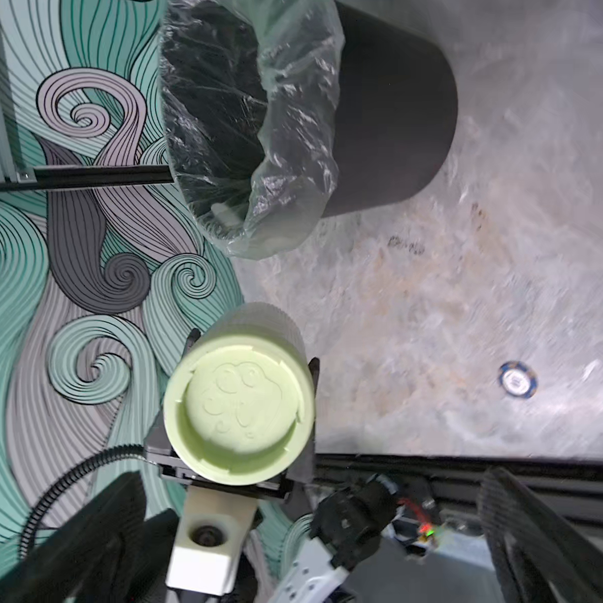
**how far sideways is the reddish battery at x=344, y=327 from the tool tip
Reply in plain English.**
I can't answer that: there isn't a reddish battery in the photo.

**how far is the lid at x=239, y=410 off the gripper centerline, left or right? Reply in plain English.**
38mm left or so.

